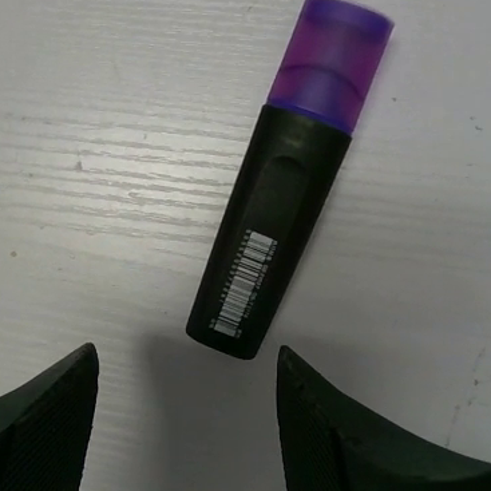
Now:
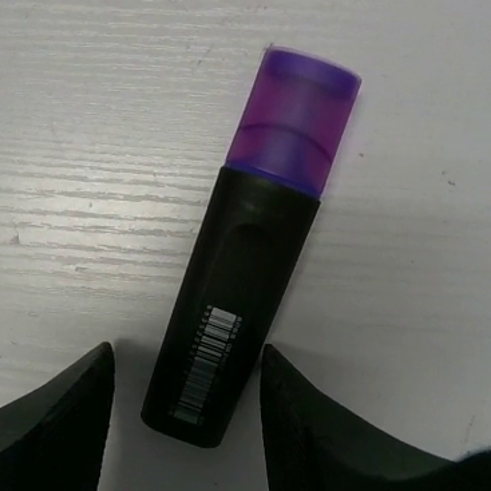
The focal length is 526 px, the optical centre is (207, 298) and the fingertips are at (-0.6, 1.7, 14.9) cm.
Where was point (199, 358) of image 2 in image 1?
[238, 278]
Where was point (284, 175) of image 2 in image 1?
[319, 112]
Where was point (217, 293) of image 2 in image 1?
[256, 219]
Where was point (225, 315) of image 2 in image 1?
[262, 238]
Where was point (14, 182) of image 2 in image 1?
[79, 114]
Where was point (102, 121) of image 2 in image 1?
[159, 60]
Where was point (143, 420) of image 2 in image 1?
[188, 333]
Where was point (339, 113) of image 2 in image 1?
[371, 55]
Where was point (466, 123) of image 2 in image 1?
out of view
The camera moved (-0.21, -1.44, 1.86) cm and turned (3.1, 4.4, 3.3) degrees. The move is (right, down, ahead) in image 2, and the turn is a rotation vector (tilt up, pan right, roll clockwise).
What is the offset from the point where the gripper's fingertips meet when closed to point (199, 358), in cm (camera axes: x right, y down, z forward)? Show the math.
Same point in image 1: (238, 278)
Lens distortion: small
Corrected for the turn = (238, 278) rotated by (-3.1, -4.4, -3.3) degrees = (197, 306)
Shift in y = 306 − 358 = -52 px
Pixels from centre = 306 − 298 = 8 px
Depth = (focal length × move down − pixels from centre × move ahead) / shift = (526 × (-1.44) − 8 × 1.86) / (-52) = (-757.44 − 14.88) / (-52) = -772.32 / (-52) = 14.9 cm
Right of the camera = (x − centre x) × depth / focal length = (199 − 207) × 14.9 / 526 = -0.2 cm
Down from the camera = (y − centre y) × depth / focal length = (358 − 298) × 14.9 / 526 = 1.7 cm
From the fingertips = (right, down, depth) − fingertips = (-0.2, 1.7, 14.9) − (-0.6, 1.7, 14.9) = (0.4, 0.0, 0.0) cm
Is that point where the fingertips would close? yes
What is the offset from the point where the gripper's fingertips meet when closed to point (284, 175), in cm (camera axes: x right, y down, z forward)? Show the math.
Same point in image 1: (319, 112)
Lens distortion: small
Corrected for the turn = (319, 112) rotated by (-3.1, -4.4, -3.3) degrees = (266, 141)
Shift in y = 141 − 175 = -34 px
Pixels from centre = 141 − 298 = -157 px
Depth = (focal length × move down − pixels from centre × move ahead) / shift = (526 × (-1.44) − (-157) × 1.86) / (-34) = (-757.44 − (-292.02)) / (-34) = -465.42 / (-34) = 13.7 cm
Right of the camera = (x − centre x) × depth / focal length = (284 − 207) × 13.7 / 526 = 2.0 cm
Down from the camera = (y − centre y) × depth / focal length = (175 − 298) × 13.7 / 526 = -3.2 cm
From the fingertips = (right, down, depth) − fingertips = (2.0, -3.2, 13.7) − (-0.6, 1.7, 14.9) = (2.6, -4.9, -1.2) cm
Is that point where the fingertips would close? no
